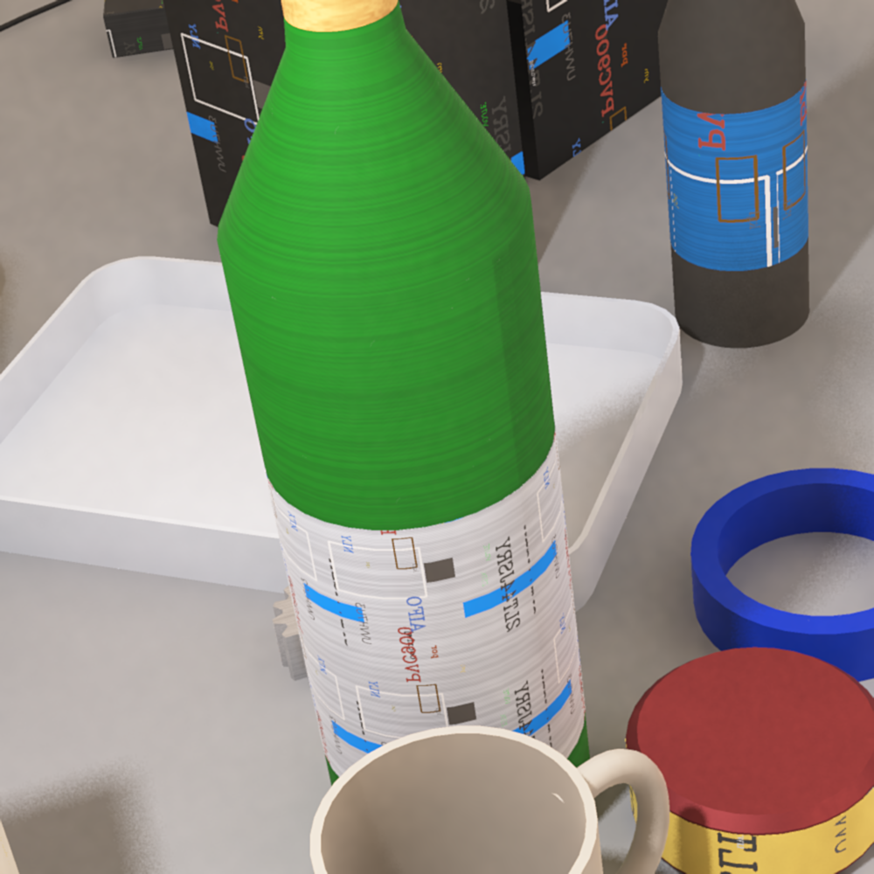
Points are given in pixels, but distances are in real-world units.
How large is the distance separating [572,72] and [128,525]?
36.4 cm

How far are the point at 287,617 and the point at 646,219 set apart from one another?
1.100 feet

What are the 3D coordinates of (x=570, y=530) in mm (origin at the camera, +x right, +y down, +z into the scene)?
(52, 37, 822)

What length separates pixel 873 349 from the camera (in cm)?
90.3

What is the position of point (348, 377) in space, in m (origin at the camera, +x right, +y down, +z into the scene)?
(-0.024, -0.016, 0.560)

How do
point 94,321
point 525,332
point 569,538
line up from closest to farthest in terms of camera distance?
point 525,332
point 569,538
point 94,321

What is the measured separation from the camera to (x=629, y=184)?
104.2 cm

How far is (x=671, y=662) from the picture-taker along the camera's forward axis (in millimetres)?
759

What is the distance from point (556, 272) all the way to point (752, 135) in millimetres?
156

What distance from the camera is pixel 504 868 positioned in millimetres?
638

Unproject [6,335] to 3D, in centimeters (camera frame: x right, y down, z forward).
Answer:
(-20.6, -4.9, 99.7)

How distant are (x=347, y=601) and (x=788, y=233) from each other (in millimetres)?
353

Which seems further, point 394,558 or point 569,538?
point 569,538

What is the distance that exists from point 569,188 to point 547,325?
5.65 inches

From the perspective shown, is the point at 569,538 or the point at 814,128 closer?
the point at 569,538

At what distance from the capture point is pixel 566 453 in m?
0.863

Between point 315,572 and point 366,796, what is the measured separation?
0.067 metres

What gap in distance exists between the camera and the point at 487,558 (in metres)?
0.603

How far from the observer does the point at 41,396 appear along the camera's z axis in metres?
0.945

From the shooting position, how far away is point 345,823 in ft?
1.970

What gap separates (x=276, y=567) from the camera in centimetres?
80.9

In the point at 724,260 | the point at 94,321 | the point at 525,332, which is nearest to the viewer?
the point at 525,332

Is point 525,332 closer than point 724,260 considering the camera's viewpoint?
Yes
